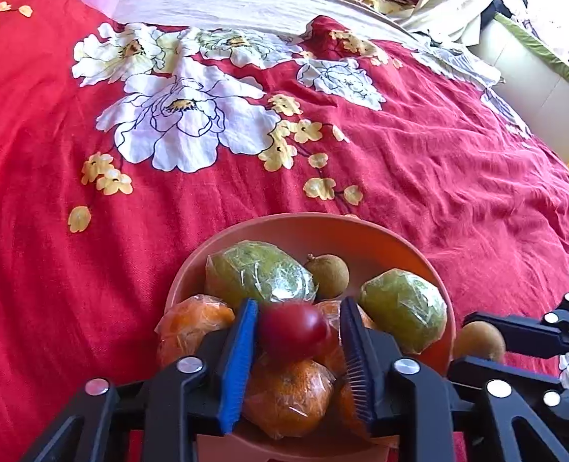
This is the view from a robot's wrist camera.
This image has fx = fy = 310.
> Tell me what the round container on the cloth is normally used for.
It is a bowl, normally used for holding food or other small items.
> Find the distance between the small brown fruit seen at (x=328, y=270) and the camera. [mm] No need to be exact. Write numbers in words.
one hundred sixty-seven millimetres
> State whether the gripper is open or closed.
Partly open, around a red object
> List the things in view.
In view are a red floral cloth, an orange bowl, wrapped green and orange fruits, a dark red round fruit, small brown round fruits and black gripper parts with a blue piece.
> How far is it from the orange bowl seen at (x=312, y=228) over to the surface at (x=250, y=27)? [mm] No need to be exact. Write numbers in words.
four hundred twenty-five millimetres
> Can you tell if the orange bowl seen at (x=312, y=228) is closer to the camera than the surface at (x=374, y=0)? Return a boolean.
true
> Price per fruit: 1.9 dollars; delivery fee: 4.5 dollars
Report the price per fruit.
The price per fruit is 1.9 dollars.
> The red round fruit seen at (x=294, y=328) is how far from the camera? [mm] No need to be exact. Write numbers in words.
one hundred eighteen millimetres
